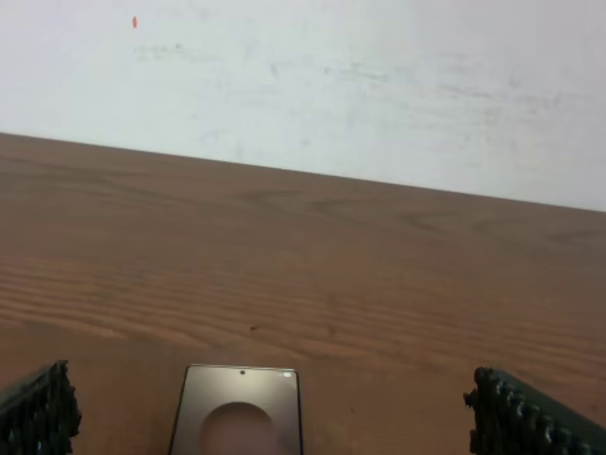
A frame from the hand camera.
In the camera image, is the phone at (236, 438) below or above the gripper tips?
Below.
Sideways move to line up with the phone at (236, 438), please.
Left: 2.9 centimeters.
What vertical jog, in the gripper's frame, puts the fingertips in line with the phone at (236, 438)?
Down: 15.0 centimeters.
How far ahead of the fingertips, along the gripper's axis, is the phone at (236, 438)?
10.9 centimeters.
